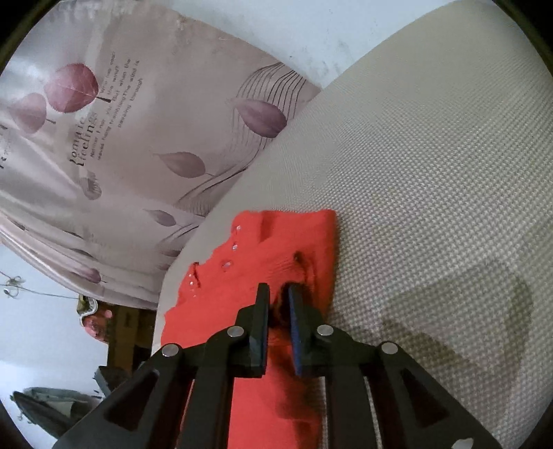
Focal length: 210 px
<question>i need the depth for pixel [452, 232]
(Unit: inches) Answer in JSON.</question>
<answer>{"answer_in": 3.1}</answer>
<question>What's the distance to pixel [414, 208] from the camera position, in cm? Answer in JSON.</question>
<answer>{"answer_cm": 10.2}</answer>
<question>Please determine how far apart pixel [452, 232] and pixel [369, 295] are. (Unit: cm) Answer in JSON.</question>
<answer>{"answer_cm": 5.8}</answer>
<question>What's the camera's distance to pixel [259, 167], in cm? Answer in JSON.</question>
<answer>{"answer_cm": 31.0}</answer>
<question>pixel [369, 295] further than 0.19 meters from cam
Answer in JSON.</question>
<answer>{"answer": false}</answer>
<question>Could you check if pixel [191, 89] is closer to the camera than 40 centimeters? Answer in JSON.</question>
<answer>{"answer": true}</answer>
